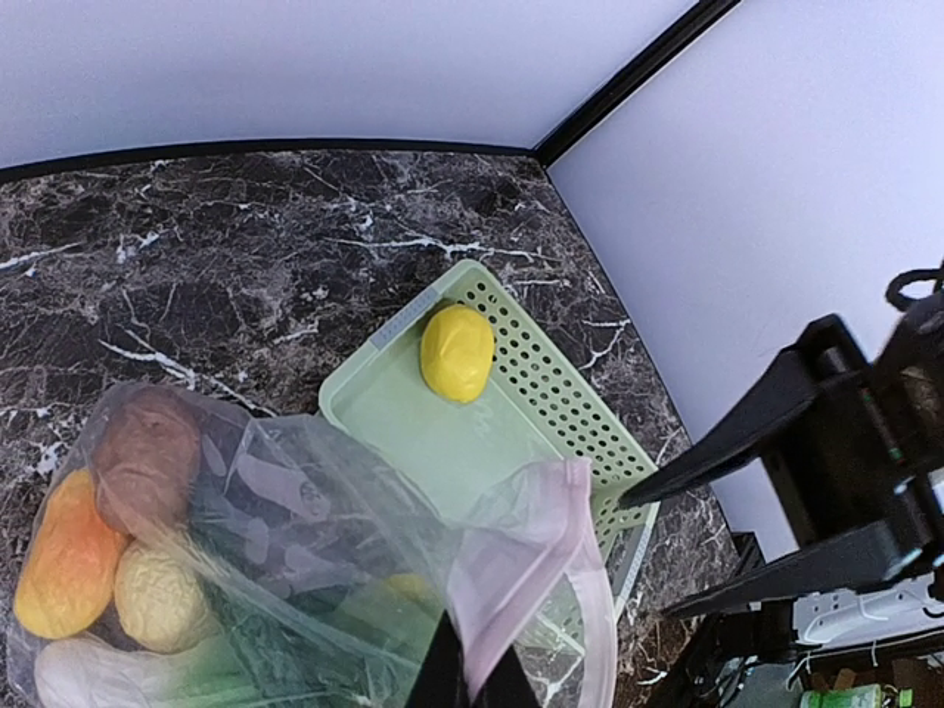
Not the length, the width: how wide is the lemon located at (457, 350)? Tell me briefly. Somewhere near 0.062 metres.
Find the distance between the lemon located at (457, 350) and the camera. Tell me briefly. 0.418 metres or so.
